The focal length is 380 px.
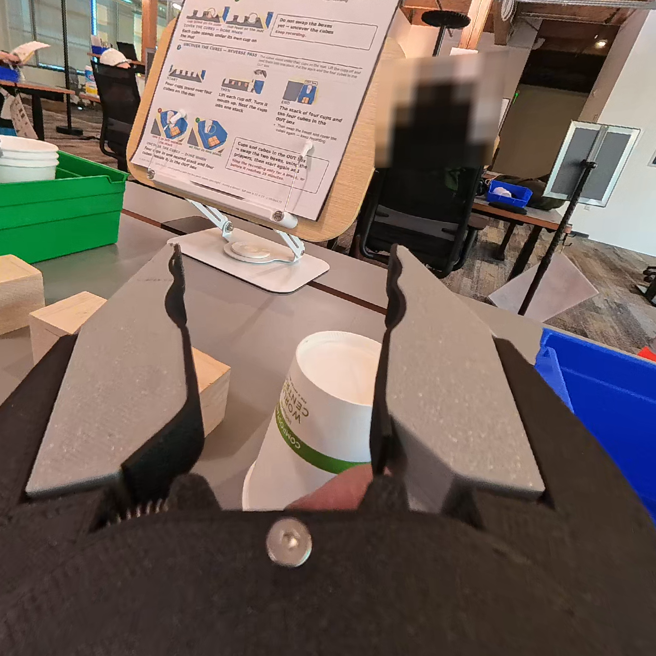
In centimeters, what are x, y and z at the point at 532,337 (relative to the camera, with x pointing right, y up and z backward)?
(27.3, -0.5, -56.3)

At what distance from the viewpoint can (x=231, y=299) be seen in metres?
0.455

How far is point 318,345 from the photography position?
0.705 ft

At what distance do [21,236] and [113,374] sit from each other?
44.2 cm

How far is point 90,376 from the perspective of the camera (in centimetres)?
7.5

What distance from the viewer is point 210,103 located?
0.435m

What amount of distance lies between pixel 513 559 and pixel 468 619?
10 millimetres

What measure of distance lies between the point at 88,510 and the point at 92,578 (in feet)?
0.040

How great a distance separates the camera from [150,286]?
0.329 feet

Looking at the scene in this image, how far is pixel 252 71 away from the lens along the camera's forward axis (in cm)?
41.9

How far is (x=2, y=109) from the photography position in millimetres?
3299

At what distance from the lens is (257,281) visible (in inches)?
19.88

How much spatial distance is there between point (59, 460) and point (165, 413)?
1.8 centimetres

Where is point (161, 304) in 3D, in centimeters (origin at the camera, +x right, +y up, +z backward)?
(-4.4, 0.7, -9.5)

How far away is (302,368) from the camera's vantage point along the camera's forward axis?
0.630 ft

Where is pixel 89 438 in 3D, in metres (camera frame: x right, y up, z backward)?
(-0.042, -0.019, -0.065)
